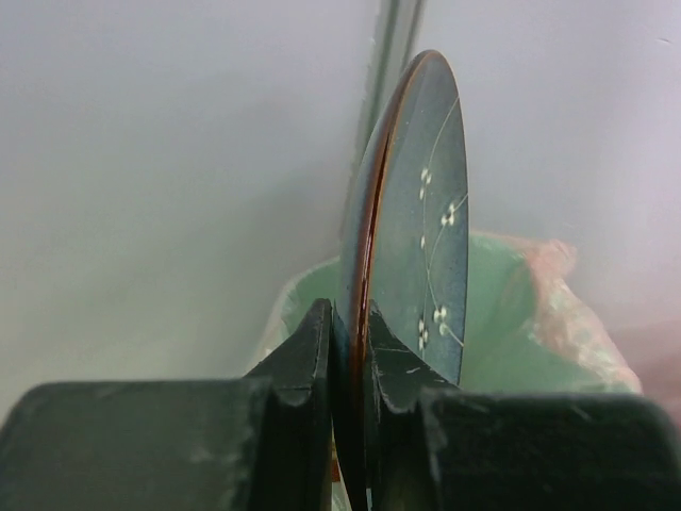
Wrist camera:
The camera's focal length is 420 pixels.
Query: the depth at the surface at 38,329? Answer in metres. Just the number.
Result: 0.251
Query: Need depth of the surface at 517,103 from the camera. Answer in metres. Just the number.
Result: 0.359
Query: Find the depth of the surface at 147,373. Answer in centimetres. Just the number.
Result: 37.7
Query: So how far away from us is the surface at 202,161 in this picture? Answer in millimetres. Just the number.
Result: 285
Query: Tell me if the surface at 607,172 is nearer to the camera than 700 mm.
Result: yep
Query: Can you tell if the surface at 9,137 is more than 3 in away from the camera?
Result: yep
